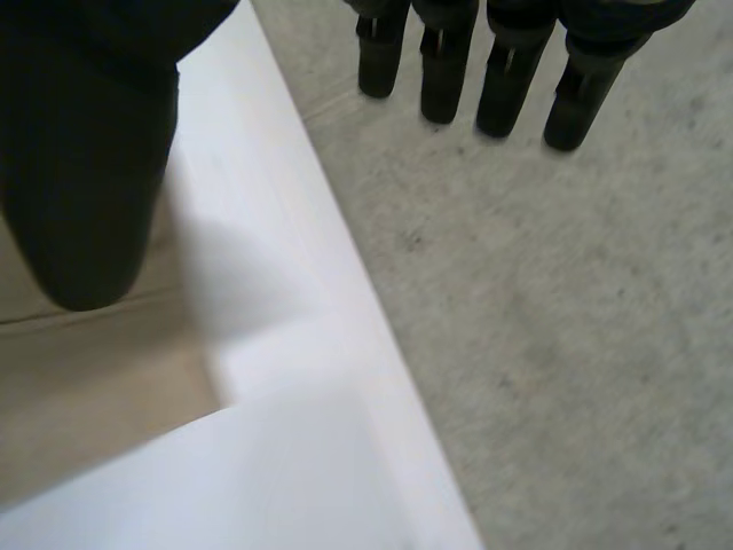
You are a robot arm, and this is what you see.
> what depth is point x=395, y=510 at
Approx. 37.2 centimetres
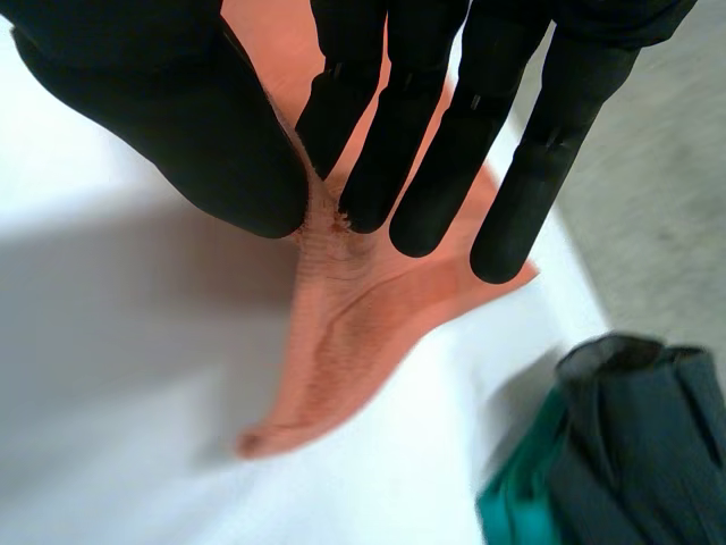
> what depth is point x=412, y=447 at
Approx. 25.3 centimetres
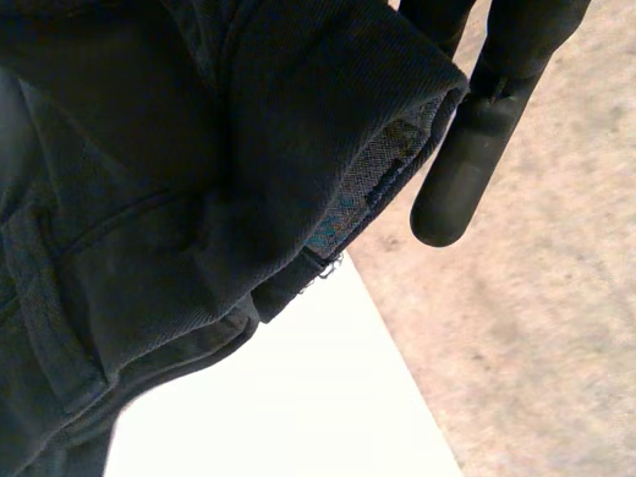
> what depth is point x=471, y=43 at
Approx. 66.0 centimetres
